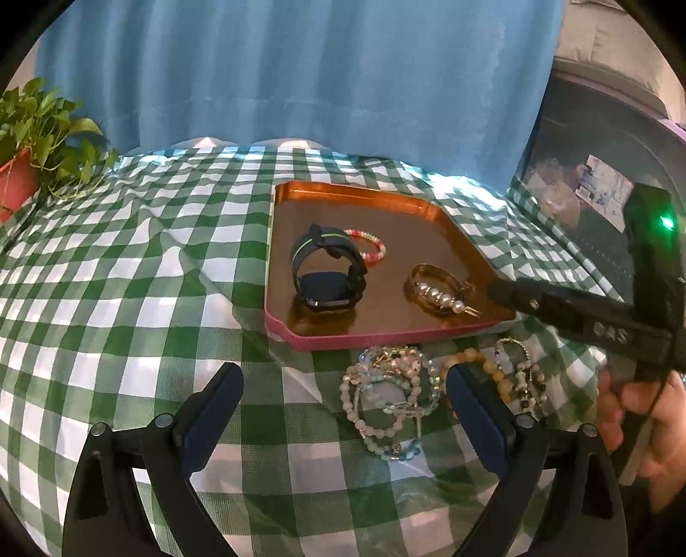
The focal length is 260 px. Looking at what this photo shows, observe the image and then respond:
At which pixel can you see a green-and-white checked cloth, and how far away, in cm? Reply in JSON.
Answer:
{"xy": [129, 300], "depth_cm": 17.3}

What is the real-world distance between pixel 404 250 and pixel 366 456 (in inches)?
9.15

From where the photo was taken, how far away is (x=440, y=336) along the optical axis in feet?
0.675

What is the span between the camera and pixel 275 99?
406 mm

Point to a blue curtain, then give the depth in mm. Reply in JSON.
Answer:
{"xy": [300, 73], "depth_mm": 385}

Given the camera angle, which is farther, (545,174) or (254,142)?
(545,174)

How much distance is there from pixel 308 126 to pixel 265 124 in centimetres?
9.5

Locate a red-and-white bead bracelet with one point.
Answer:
(371,249)

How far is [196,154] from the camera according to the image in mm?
427

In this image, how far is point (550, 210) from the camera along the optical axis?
49.6cm

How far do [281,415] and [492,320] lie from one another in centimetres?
22.1

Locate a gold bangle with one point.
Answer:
[439, 295]

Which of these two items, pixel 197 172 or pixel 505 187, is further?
pixel 505 187

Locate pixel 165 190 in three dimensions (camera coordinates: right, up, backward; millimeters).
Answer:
(-269, 150, -309)

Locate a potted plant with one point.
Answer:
(30, 159)

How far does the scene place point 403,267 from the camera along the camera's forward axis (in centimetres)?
28.1

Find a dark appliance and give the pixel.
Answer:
[600,193]

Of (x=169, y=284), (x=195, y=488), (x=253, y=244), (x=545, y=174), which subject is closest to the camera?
(x=195, y=488)

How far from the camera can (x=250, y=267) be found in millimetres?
226

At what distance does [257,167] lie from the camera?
411 millimetres

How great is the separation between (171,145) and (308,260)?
45.1cm

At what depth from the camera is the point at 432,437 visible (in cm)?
15.0

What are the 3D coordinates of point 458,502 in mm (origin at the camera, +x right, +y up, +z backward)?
(73, -136, -116)
